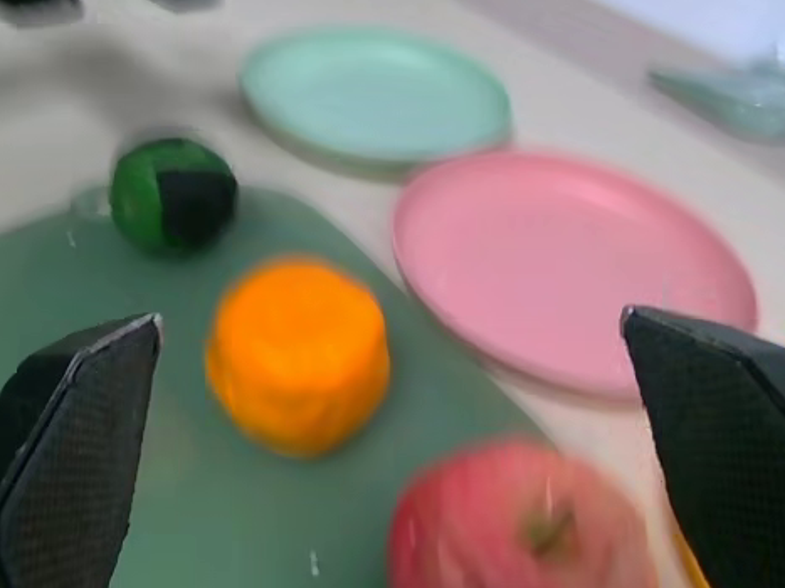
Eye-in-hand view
Report the vector from the camera to the pinkish-red toy apple as three numbers in millimetres, with axes x right, y down, z forward.
Answer:
(47, 70, 162)
From the gripper camera's point of view, where exactly is the ball? Please answer with x, y, z in millimetres using the axes x right, y down, z forward.
Answer:
(-72, -45, 305)
